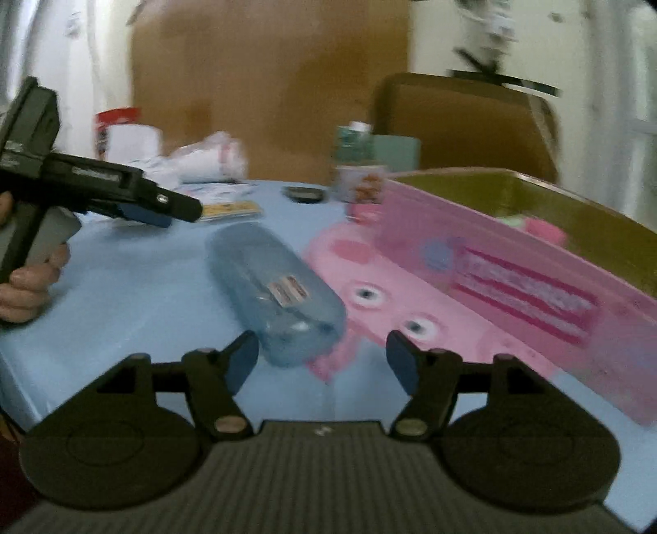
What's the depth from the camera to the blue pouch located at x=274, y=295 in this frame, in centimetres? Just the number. 14.9
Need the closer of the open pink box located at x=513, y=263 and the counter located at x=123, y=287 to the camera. open pink box
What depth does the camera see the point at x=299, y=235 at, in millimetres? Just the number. 309
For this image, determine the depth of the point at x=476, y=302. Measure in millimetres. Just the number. 197
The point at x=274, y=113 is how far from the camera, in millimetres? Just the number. 587
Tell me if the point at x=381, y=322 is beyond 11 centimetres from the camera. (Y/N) Y.
